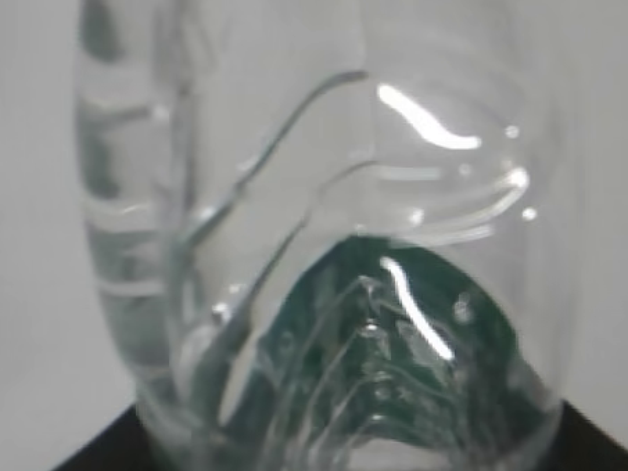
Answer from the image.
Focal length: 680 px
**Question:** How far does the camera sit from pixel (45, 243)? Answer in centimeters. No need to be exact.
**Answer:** 30

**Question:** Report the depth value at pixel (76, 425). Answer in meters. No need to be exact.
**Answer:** 0.33

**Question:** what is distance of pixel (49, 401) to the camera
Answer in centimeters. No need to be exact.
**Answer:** 31

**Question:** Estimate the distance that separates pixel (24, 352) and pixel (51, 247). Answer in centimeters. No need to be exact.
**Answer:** 5

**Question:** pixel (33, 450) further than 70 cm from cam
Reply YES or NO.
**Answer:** NO

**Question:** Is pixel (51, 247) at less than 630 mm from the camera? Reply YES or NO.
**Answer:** YES

